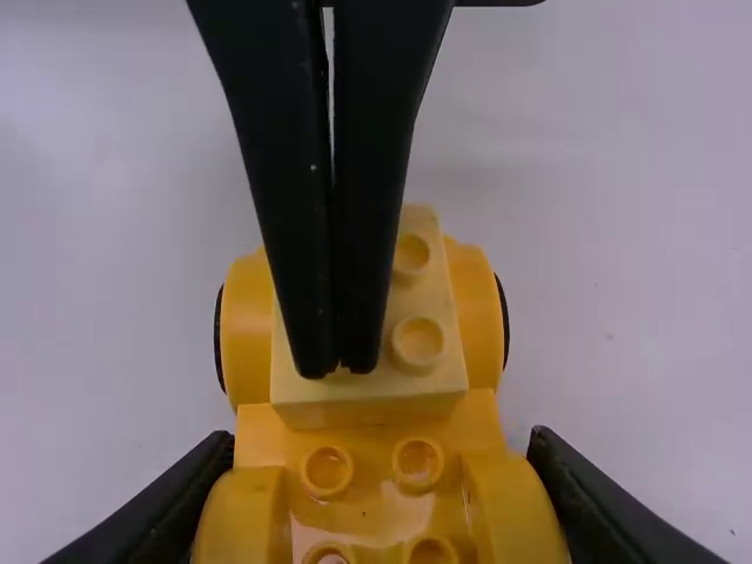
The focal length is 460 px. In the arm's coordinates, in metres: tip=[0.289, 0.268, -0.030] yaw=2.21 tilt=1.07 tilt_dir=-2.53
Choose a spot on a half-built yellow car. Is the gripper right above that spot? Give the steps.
Half-built yellow car: pixel (367, 517)
Where the gripper would land: (380, 456)
Gap right in the picture ~ -0.002 m
Gap up in the picture ~ -0.013 m
Picture right, in the arm's axes = (cos(yaw), sin(yaw)) = (cos(2.21), sin(2.21)) = (-0.597, 0.803)
Picture up, in the arm's axes = (-sin(yaw), cos(yaw)) = (-0.803, -0.597)
Move = gap right * picture right + gap up * picture up = -0.002 * (-0.597, 0.803) + (-0.013) * (-0.803, -0.597) = (0.012, 0.006) m
Goal = tip + move = (0.289, 0.268) + (0.012, 0.006) = (0.301, 0.274) m
Distance to move = sqrt(0.012**2 + 0.006**2) = 0.013 m
Lined up (within 0.02 m)? 0.013 < 0.02, so yes
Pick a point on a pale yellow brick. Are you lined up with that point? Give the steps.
Pale yellow brick: pixel (400, 382)
Where the gripper would land: (380, 456)
Gap right in the picture ~ 0.002 m
Gap up in the picture ~ 0.005 m
Picture right, in the arm's axes = (cos(yaw), sin(yaw)) = (cos(2.21), sin(2.21)) = (-0.597, 0.803)
Picture up, in the arm's axes = (-sin(yaw), cos(yaw)) = (-0.803, -0.597)
Move = gap right * picture right + gap up * picture up = 0.002 * (-0.597, 0.803) + 0.005 * (-0.803, -0.597) = (-0.005, -0.001) m
Goal = tip + move = (0.289, 0.268) + (-0.005, -0.001) = (0.284, 0.267) m
Distance to move = sqrt((-0.005)**2 + (-0.001)**2) = 0.005 m
Lined up (within 0.02 m)? 0.005 < 0.02, so yes
